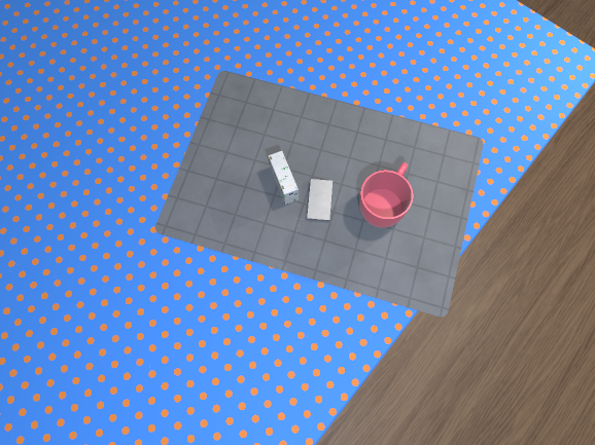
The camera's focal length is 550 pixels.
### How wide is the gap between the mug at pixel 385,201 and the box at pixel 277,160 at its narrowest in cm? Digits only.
9.0

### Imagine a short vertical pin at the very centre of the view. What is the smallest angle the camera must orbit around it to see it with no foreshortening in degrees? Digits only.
72

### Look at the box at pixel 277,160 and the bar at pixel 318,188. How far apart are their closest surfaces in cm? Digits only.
1.6

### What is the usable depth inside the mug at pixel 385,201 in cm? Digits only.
5.7

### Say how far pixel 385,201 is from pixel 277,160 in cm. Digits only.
17.6

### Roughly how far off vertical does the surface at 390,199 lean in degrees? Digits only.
89

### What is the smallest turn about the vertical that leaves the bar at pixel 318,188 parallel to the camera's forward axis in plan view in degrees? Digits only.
8

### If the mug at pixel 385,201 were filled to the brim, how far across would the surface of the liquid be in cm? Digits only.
6.9

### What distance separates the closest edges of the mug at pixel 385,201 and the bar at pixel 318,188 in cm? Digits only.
4.4

